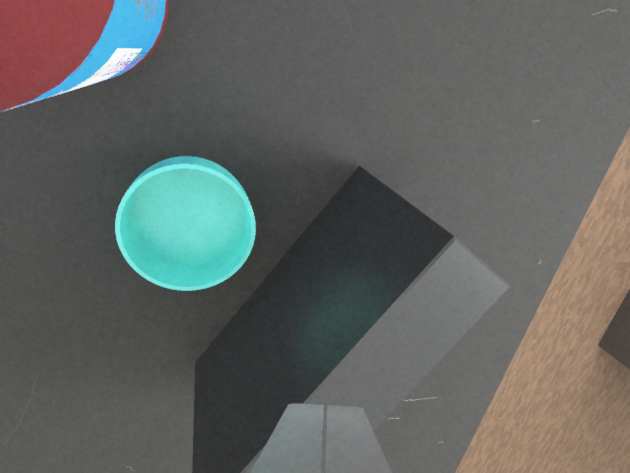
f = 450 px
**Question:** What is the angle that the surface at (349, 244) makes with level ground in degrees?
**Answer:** 90 degrees

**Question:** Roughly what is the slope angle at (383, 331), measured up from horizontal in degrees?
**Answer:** 0 degrees

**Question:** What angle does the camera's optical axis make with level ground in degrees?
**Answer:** 64 degrees

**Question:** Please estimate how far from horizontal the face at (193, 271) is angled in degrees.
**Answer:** 85 degrees

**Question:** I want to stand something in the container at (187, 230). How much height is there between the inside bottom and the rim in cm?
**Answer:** 2 centimetres

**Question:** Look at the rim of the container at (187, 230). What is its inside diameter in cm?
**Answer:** 5 centimetres

